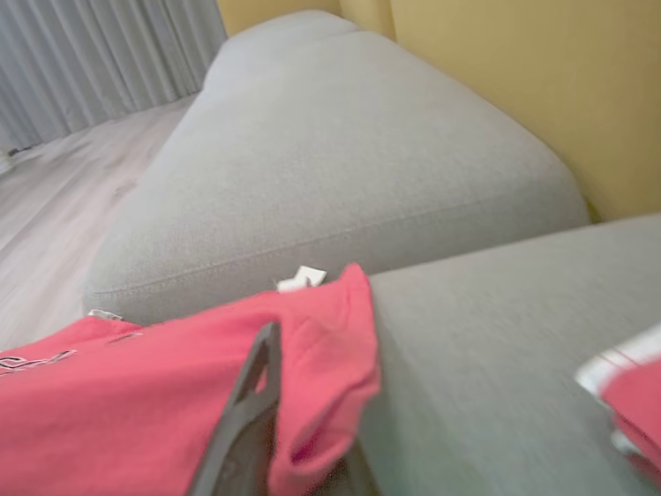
- How much deeper does pixel (40,104) sit in the image than pixel (389,334)? Roughly is fine. Don't use digits.
- Ten feet
- Which sits in front relative to the camera, pixel (37,264) or pixel (136,88)?
- Pixel (37,264)
- How far from the camera would you say pixel (84,2) is? Roughly is fine. Don't use digits.
- Ten feet
- Length of the straight line joining pixel (389,334) and pixel (136,88)? Roughly is fine. Don't use digits.
- Twelve feet
- Please verify whether the lens is less than 4 feet from pixel (575,98). Reply YES or NO.
- YES
- Does pixel (323,228) fall at a range of less than 3 feet from the camera? Reply YES or NO.
- YES
- Measure pixel (323,228) to pixel (575,98), straight line. Roughly is fine. Don't use digits.
- One foot
